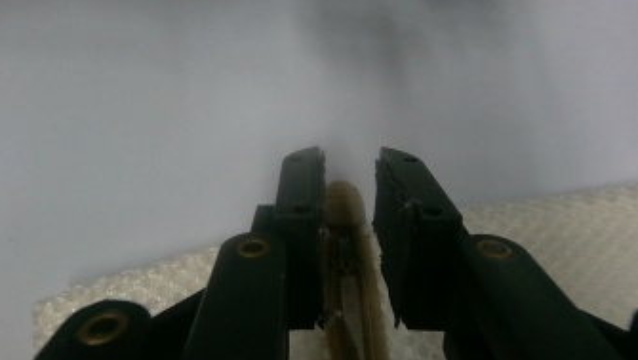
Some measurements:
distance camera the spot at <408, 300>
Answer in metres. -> 0.074 metres
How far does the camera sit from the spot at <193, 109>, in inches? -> 5.1 inches
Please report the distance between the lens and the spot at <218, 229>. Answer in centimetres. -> 12.2 centimetres
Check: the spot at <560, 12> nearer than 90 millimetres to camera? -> no
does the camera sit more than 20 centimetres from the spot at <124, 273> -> no
